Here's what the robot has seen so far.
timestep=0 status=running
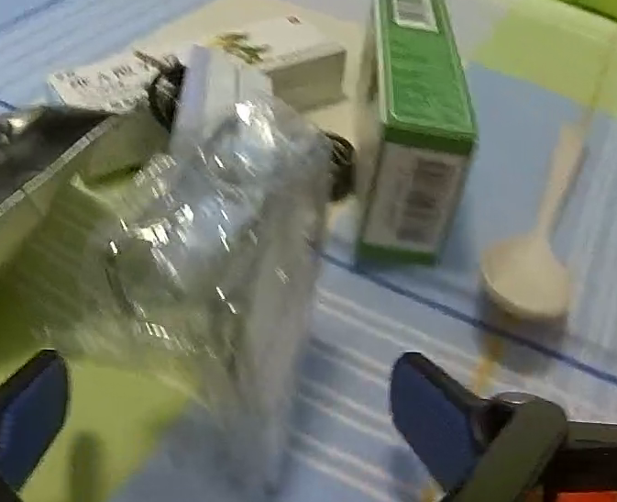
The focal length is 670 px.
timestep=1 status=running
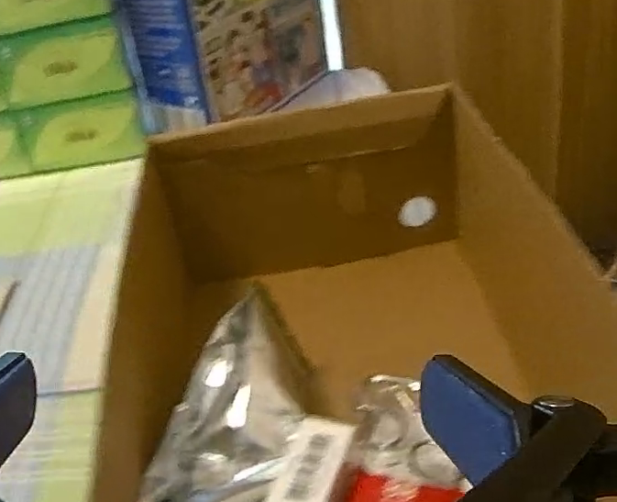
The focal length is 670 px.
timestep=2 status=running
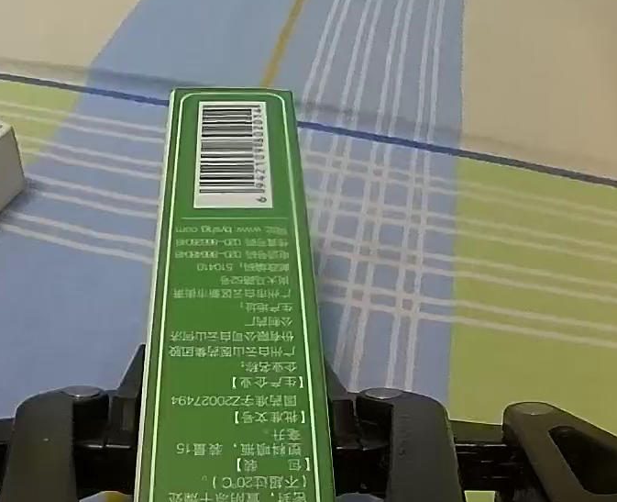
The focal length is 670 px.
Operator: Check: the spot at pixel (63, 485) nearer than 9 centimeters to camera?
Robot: Yes.
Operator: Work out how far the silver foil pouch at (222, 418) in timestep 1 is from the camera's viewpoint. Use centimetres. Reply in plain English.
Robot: 33.9 centimeters or so.
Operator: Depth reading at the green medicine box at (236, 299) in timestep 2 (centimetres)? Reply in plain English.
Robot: 11.1 centimeters, roughly.
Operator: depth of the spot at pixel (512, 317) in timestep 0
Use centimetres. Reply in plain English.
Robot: Close to 22.8 centimeters.
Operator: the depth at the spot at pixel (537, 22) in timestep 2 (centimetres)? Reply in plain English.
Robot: It's roughly 30.9 centimeters from the lens.
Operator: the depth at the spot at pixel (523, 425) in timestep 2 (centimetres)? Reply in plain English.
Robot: About 8.9 centimeters from the camera.
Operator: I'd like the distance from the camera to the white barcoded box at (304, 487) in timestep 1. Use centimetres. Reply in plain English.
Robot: The camera is 28.5 centimeters from the white barcoded box at (304, 487) in timestep 1.
